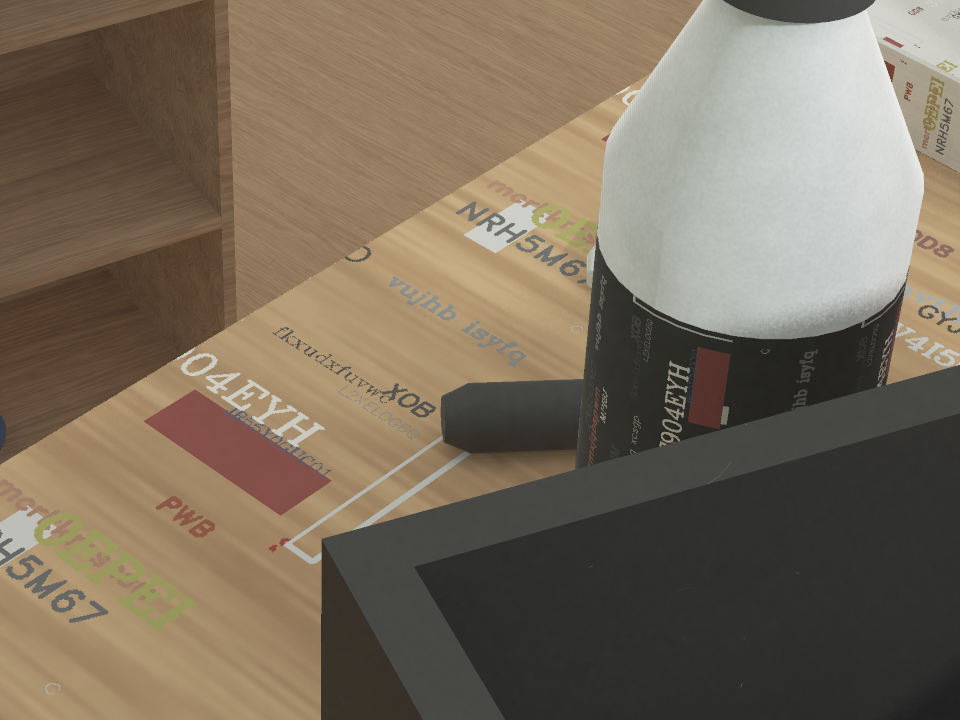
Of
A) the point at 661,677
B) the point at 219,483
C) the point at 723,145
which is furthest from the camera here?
the point at 219,483

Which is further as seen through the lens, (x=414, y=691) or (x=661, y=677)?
(x=661, y=677)

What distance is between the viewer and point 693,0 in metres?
2.470

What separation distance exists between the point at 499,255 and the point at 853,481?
311mm

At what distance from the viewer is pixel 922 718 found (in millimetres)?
325

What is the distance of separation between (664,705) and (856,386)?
139 mm

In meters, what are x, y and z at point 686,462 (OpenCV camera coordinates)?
(0.024, 0.012, 0.278)

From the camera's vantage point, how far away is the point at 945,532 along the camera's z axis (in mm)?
301

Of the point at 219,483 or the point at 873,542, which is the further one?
the point at 219,483

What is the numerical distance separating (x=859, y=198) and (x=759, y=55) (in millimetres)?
31

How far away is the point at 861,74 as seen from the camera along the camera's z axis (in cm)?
39.5

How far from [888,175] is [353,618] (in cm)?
17.5

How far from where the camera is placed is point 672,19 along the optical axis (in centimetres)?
243.8

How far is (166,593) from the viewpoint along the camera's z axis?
495mm

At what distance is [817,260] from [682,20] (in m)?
2.072

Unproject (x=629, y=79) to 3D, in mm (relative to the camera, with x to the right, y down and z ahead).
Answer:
(149, -279, 2346)

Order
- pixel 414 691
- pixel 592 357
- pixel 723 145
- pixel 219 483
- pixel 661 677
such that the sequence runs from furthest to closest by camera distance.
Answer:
pixel 219 483 > pixel 592 357 > pixel 723 145 > pixel 661 677 > pixel 414 691

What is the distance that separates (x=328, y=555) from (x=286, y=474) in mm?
263

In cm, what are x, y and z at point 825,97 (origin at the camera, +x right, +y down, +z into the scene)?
(5.7, -4.4, 39.1)

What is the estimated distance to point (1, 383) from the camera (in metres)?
1.928

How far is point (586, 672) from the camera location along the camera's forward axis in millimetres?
287

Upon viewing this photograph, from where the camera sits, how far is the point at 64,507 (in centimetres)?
51.4

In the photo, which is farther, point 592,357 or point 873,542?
point 592,357
